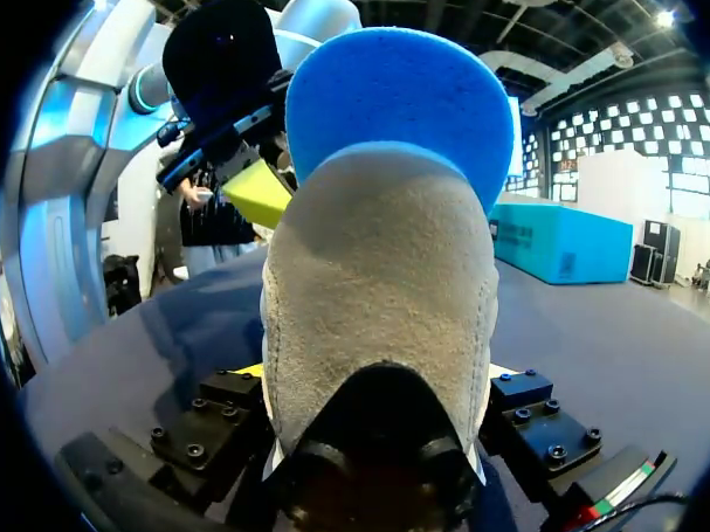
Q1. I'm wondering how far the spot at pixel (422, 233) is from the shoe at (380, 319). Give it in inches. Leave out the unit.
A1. 1.0

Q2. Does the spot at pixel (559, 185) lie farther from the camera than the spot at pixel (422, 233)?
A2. yes

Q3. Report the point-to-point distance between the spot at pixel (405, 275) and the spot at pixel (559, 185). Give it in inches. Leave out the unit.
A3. 259.2

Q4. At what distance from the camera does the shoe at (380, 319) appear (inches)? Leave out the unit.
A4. 2.3

